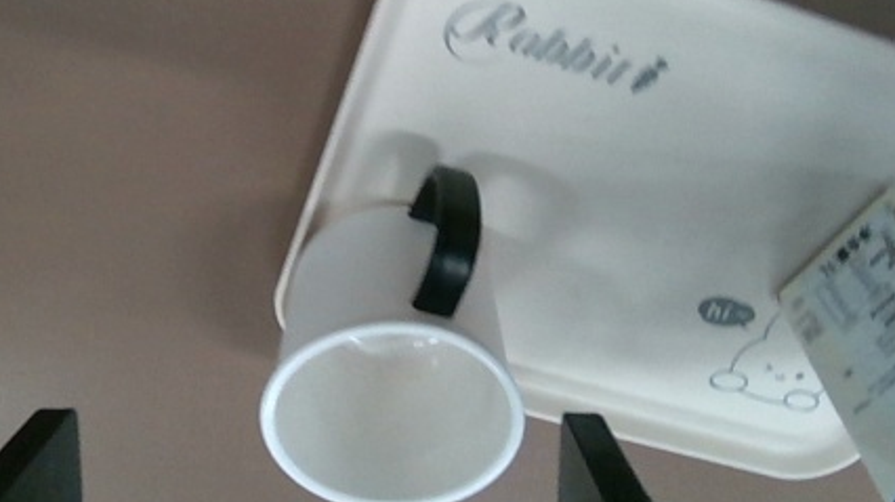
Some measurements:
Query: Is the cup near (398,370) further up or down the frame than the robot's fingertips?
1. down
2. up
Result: 2
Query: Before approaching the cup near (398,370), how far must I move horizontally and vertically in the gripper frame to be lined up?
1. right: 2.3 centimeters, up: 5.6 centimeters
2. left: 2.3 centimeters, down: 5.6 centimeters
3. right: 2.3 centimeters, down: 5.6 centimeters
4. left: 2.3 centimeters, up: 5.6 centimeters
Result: 3
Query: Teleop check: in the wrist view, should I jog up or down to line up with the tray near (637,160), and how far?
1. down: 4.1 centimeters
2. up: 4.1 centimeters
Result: 2
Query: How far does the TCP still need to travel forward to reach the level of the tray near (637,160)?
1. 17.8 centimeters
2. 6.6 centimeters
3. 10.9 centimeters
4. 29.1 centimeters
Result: 1
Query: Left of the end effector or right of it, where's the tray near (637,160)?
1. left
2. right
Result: 2
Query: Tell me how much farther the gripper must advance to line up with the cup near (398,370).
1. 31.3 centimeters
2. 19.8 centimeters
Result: 2
